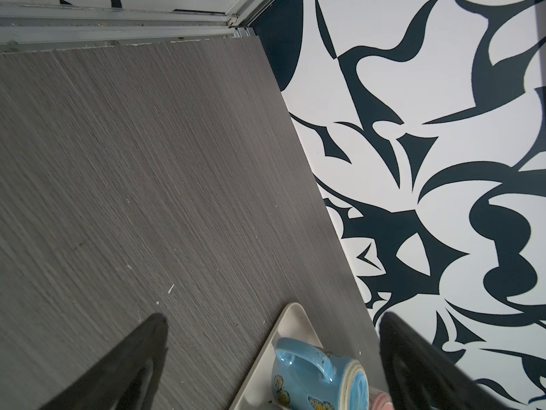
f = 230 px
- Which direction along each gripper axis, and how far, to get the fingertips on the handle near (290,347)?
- right: 3.0 cm, down: 22.4 cm, forward: 12.9 cm
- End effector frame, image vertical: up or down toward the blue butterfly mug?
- down
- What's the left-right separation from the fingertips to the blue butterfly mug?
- right: 6.3 cm
